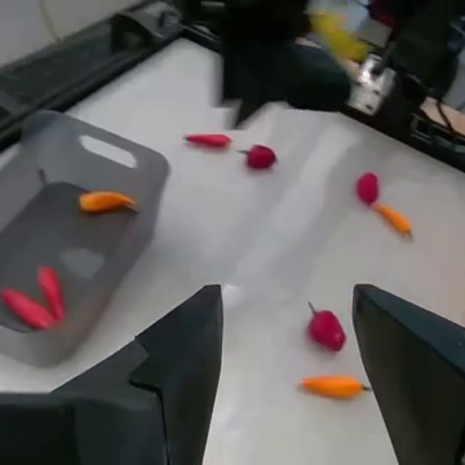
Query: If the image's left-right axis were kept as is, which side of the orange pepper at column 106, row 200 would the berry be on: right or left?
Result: right
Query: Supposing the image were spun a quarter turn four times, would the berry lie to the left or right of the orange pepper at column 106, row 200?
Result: right
